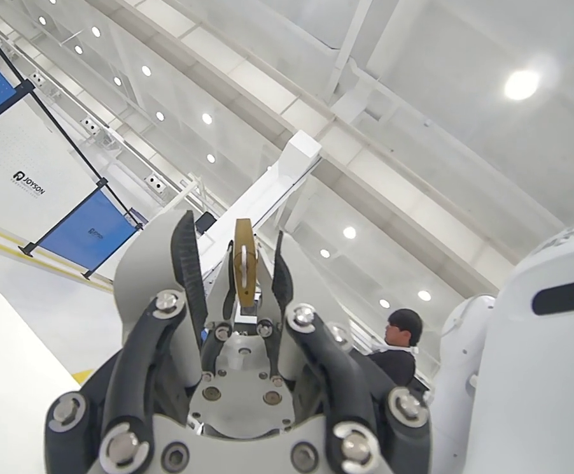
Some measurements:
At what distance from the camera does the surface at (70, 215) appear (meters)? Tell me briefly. Its depth is about 3.09 m.
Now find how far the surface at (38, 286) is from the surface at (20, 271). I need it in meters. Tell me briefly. roughly 0.20 m
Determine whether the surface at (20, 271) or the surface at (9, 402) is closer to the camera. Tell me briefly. Looks like the surface at (9, 402).
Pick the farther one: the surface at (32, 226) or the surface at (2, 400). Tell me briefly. It's the surface at (32, 226).
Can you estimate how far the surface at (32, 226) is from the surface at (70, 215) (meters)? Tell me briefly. 0.40 m
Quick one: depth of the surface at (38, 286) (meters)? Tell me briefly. Estimated at 2.40 m.
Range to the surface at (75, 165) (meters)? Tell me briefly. Depth: 2.72 m.
